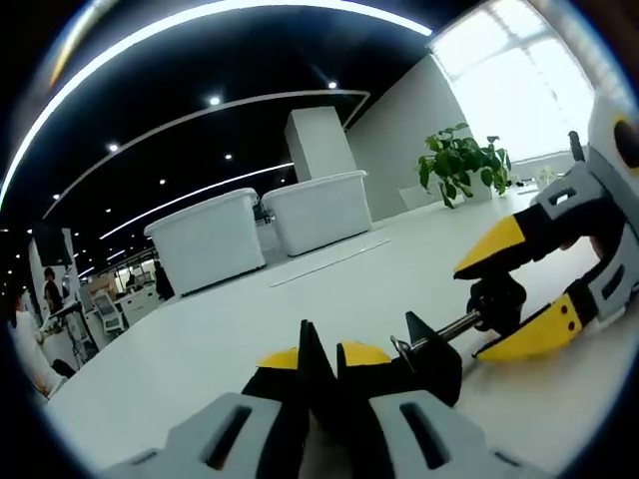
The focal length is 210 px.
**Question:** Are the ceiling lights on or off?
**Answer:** The ceiling lights are on.

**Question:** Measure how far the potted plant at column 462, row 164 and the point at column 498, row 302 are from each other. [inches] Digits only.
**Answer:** 28.8

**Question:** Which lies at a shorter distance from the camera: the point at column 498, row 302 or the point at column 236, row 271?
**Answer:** point at column 498, row 302

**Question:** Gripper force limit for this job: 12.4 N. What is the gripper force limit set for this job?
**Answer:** The gripper force limit is 12.4 N.

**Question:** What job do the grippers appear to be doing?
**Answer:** Handling a small metal-shafted tool

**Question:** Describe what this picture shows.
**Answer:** A wide-angle wrist view shows yellow-tipped gripper fingers around a metal rod with a black handle above a white table in an office, with white bins and a green plant behind.

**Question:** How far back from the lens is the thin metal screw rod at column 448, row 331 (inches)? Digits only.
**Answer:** 3.2

